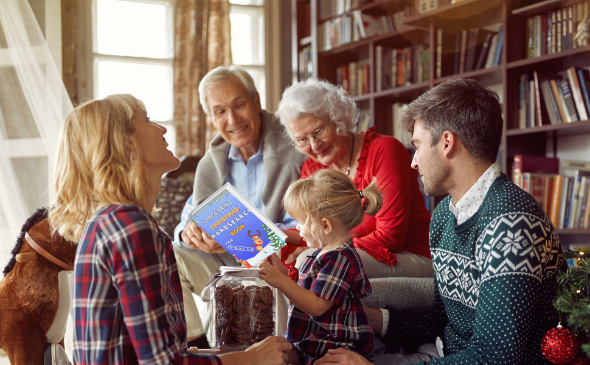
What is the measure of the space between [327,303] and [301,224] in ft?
0.81

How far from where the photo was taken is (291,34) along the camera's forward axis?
4.18 m

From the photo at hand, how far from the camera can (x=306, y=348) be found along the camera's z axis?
1.34 metres

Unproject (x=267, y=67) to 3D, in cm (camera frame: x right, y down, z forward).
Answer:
(-23, -95, 409)

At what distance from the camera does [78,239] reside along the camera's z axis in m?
1.14

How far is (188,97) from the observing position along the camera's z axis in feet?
11.8

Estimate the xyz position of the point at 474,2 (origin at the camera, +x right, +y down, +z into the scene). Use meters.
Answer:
(0.97, -0.98, 2.67)

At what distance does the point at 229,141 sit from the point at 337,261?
47.1 inches

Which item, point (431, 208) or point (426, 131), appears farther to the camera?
point (431, 208)

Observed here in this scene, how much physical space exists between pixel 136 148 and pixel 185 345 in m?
0.44

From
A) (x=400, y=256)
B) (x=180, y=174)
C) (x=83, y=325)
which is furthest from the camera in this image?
(x=180, y=174)

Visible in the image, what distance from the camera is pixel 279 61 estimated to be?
4.11m

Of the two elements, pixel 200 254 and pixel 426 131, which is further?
pixel 200 254

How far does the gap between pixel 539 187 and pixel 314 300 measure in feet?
5.76

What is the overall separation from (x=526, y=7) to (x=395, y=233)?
1525 millimetres

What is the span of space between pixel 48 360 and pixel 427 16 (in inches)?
101

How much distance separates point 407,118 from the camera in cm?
137

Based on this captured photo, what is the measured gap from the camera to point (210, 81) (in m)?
2.32

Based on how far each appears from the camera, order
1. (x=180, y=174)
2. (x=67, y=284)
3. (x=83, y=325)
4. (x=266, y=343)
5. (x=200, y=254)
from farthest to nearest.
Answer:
(x=180, y=174)
(x=200, y=254)
(x=67, y=284)
(x=266, y=343)
(x=83, y=325)

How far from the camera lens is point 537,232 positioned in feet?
3.51

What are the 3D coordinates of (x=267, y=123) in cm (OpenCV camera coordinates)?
(-13, -29, 239)

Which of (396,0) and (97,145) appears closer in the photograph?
(97,145)

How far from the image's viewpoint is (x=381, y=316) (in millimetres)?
1553
